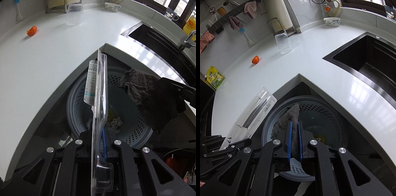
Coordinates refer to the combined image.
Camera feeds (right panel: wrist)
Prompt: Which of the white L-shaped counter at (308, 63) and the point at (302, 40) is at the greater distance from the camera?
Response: the point at (302, 40)

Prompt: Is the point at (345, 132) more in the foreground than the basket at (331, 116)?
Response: yes

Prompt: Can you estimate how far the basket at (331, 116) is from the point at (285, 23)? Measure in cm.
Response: 54.0 cm

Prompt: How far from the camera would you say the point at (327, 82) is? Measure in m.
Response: 0.221 m

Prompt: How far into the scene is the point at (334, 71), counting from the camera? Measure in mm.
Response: 232 mm

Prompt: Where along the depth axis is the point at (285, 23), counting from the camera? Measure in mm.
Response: 406 mm

